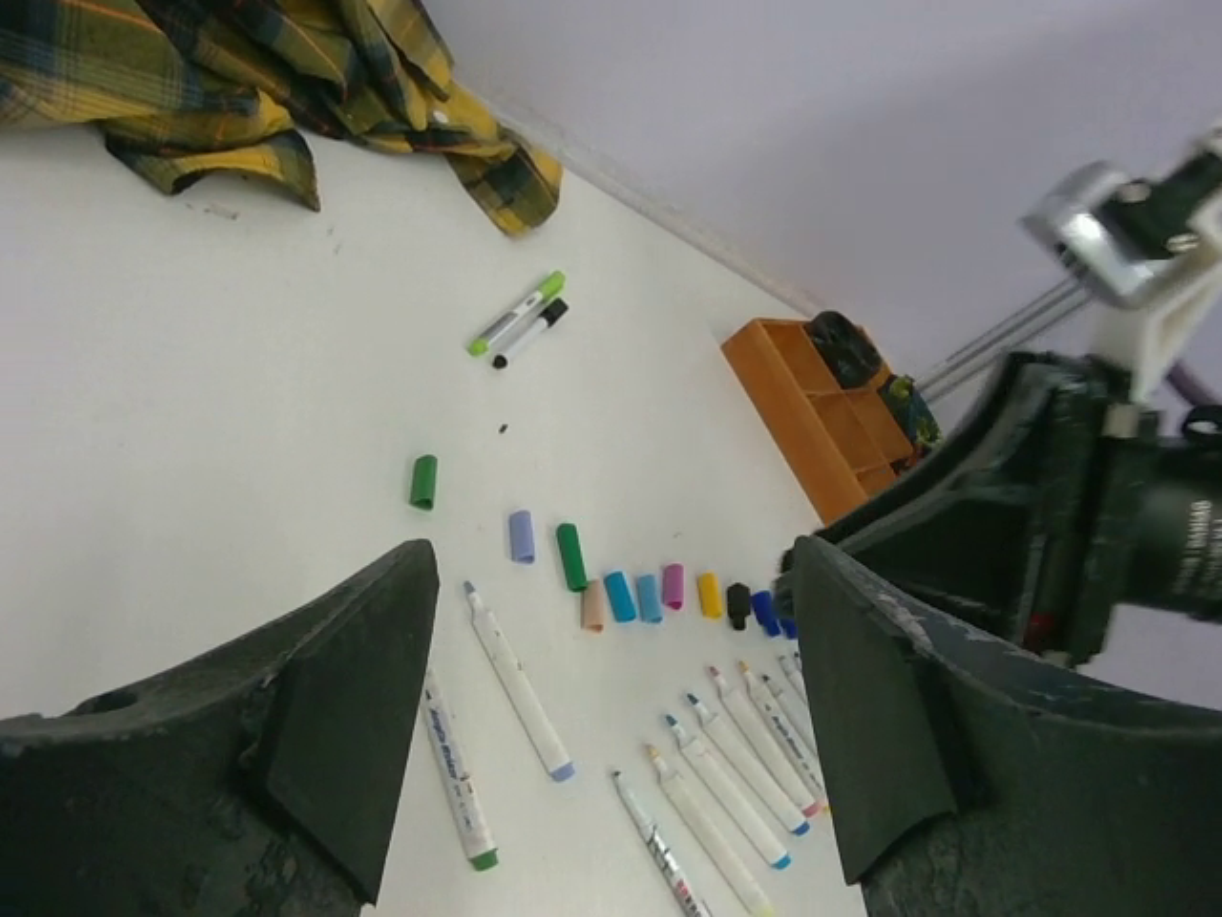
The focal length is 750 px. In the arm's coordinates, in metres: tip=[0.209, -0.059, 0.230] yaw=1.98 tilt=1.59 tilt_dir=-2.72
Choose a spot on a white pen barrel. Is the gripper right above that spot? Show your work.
White pen barrel: pixel (753, 826)
Where the gripper would land: (250, 814)
Gap right in the picture ≈ 0.272 m
Gap up in the picture ≈ 0.038 m
Picture right, in the arm's axes = (cos(yaw), sin(yaw)) = (cos(1.98), sin(1.98)) = (-0.398, 0.917)
Picture up, in the arm's axes = (-sin(yaw), cos(yaw)) = (-0.917, -0.398)
Move = gap right × picture right + gap up × picture up = 0.272 × (-0.398, 0.917) + 0.038 × (-0.917, -0.398) = (-0.143, 0.234) m
Target = tip + move = (0.209, -0.059) + (-0.143, 0.234) = (0.066, 0.175) m
Distance to move = √((-0.143)² + 0.234²) = 0.274 m
Lined up (within 0.02 m)? 0.274 ≥ 0.02, so no
